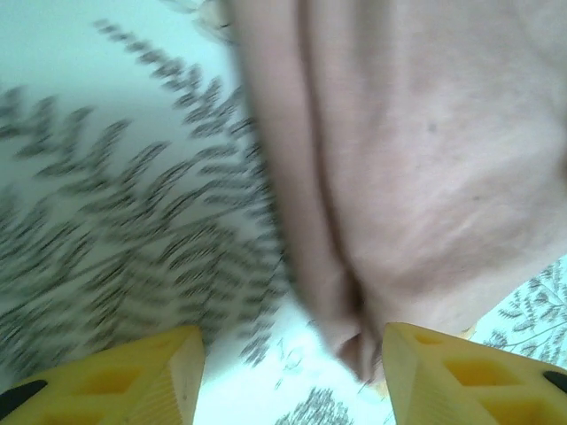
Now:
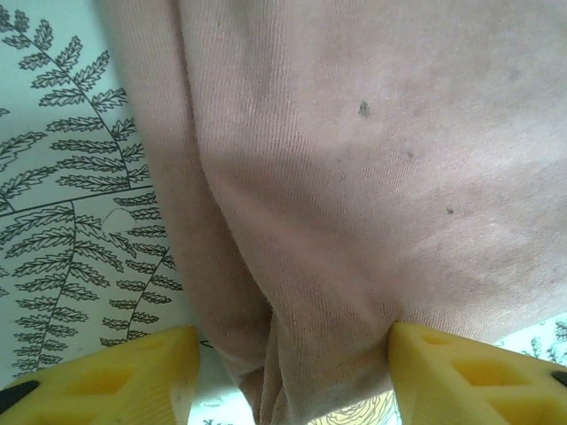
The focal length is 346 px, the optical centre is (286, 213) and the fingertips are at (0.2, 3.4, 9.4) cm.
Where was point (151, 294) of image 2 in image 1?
[274, 288]
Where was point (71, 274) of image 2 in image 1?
[215, 279]
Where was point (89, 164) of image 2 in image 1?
[225, 184]
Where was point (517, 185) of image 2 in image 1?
[514, 174]
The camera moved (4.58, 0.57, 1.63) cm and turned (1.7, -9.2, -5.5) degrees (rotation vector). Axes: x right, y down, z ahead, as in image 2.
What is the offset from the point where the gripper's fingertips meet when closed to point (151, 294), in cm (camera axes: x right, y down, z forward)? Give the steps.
Same point in image 1: (274, 288)
Lens distortion: small
With the camera's turn undone = (274, 288) rotated by (-1.7, 9.2, 5.5) degrees = (322, 300)
Parallax in x = 322 - 151 = 171 px
Pixels from centre = 322 - 286 = 36 px
Depth = (focal length * move right - pixels from centre * move ahead) / parallax = (346 * 4.58 - 36 * 1.63) / 171 = (1584.68 - 58.68) / 171 = 1526 / 171 = 8.9 cm
Right of the camera = (x - centre x) * depth / focal length = (151 - 286) * 8.9 / 346 = -3.5 cm
Down from the camera = (y - centre y) * depth / focal length = (294 - 213) * 8.9 / 346 = 2.1 cm
From the fingertips = (right, down, depth) - fingertips = (-3.5, 2.1, 8.9) - (0.2, 3.4, 9.4) = (-3.7, -1.3, -0.5) cm
Between the fingers? maybe
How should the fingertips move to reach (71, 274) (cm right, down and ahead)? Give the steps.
Same point in image 1: (215, 279)
Lens distortion: small
With the camera's turn undone = (215, 279) rotated by (-1.7, 9.2, 5.5) degrees = (265, 284)
Parallax in x = 265 - 71 = 194 px
Pixels from centre = 265 - 286 = -21 px
Depth = (focal length * move right - pixels from centre * move ahead) / parallax = (346 * 4.58 - (-21) * 1.63) / 194 = (1584.68 - (-34.23)) / 194 = 1618.91 / 194 = 8.3 cm
Right of the camera = (x - centre x) * depth / focal length = (71 - 286) * 8.3 / 346 = -5.2 cm
Down from the camera = (y - centre y) * depth / focal length = (274 - 213) * 8.3 / 346 = 1.5 cm
From the fingertips = (right, down, depth) - fingertips = (-5.2, 1.5, 8.3) - (0.2, 3.4, 9.4) = (-5.4, -1.9, -1.1) cm
Between the fingers? no
